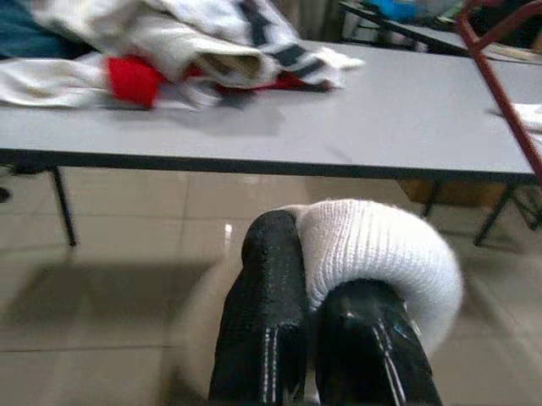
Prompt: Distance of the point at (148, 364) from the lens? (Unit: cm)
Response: The point at (148, 364) sits about 87.8cm away.

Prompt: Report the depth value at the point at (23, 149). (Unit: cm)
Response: The point at (23, 149) sits about 29.6cm away.

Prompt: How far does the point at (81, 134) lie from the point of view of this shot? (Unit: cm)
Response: Close to 32.9cm.

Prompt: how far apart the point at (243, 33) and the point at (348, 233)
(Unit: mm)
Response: About 428mm, straight-line.

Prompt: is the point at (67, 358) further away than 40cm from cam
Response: yes

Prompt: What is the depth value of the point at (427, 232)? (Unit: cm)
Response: Maybe 6.9cm.

